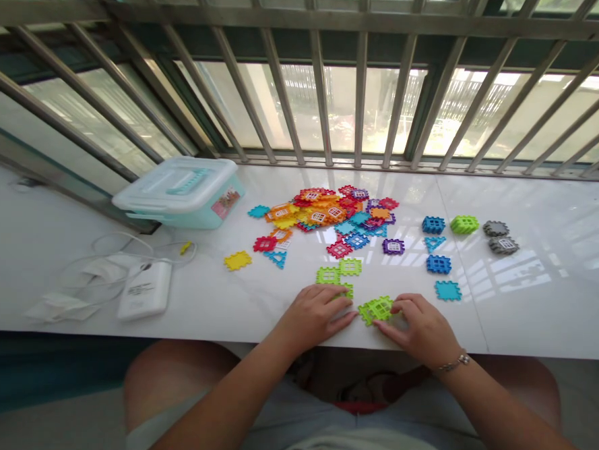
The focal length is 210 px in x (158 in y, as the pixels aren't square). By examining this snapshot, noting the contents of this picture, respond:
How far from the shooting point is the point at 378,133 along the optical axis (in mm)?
6241

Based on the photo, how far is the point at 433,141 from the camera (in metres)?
3.280

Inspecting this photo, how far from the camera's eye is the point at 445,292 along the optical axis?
1.199ft

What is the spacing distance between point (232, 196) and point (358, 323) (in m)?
0.533

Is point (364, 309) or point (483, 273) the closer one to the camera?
point (364, 309)

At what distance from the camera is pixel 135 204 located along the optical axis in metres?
0.538

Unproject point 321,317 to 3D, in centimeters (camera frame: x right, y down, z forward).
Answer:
(3.9, 20.1, 33.8)

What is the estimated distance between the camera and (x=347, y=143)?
390.1 centimetres

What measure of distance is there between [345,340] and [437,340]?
0.517 feet

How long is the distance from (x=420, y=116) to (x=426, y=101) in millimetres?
46

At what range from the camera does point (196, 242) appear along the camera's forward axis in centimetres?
60.9

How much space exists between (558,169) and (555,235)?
47.9cm

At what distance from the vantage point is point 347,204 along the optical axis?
0.582 meters

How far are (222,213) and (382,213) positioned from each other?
1.401 ft

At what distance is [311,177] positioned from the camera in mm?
803

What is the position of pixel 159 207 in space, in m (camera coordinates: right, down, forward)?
(-0.265, -0.043, 0.522)

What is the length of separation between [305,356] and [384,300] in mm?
646

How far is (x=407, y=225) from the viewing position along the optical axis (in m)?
1.027

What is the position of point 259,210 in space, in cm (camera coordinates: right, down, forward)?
(-10.0, -5.2, 64.2)
